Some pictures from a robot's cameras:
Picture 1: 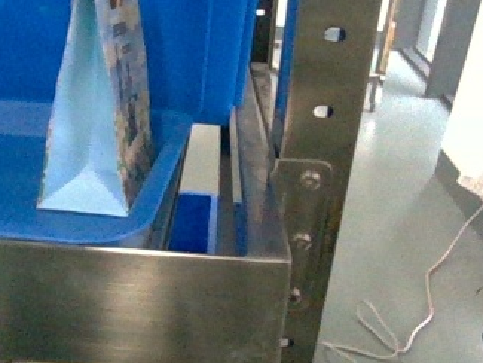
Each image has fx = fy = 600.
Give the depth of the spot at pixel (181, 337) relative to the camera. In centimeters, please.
The camera is 29.4 centimeters from the spot at pixel (181, 337).
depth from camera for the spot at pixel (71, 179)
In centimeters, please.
34.8 centimeters.
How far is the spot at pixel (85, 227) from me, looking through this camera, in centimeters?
About 33.6 centimeters.
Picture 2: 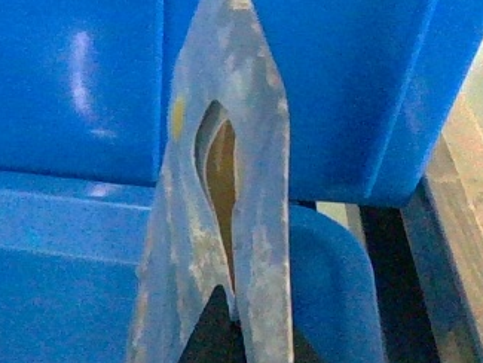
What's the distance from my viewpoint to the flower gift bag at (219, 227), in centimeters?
Estimated at 10.3 centimeters.
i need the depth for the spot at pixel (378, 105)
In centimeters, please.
It's 24.6 centimeters away.
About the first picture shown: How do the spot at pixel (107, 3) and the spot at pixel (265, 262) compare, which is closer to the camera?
Going with the spot at pixel (265, 262).
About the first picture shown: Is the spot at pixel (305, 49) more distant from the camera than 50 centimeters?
nope
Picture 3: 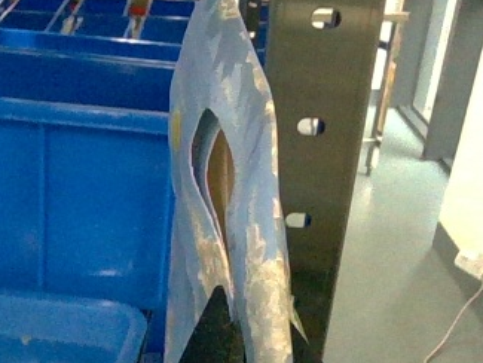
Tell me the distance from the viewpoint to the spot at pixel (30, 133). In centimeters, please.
The camera is 42.8 centimeters from the spot at pixel (30, 133).
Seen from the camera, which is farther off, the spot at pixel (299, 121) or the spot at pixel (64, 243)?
The spot at pixel (64, 243) is the farther one.
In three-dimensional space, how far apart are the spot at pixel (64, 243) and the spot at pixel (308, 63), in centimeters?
Roughly 27.8 centimeters.
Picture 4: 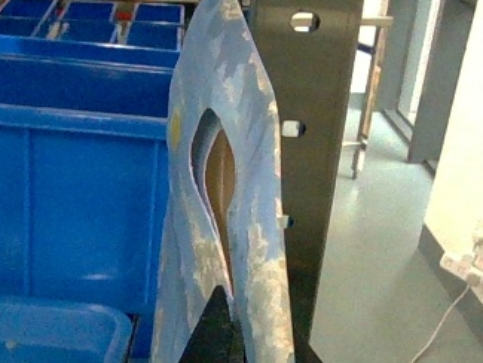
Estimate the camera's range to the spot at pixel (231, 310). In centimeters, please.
The camera is 8.4 centimeters from the spot at pixel (231, 310).
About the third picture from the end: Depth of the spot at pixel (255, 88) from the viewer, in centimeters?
It's roughly 8.8 centimeters from the lens.
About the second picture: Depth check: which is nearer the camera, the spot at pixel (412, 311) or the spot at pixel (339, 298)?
The spot at pixel (339, 298), by the look of it.
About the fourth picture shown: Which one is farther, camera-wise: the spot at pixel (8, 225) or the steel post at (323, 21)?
That's the spot at pixel (8, 225).
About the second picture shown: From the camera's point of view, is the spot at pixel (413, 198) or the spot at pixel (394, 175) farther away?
The more distant is the spot at pixel (413, 198).
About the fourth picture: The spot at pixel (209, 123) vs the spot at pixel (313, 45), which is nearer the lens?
the spot at pixel (209, 123)
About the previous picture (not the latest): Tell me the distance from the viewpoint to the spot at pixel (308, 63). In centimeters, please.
The depth is 26.1 centimeters.
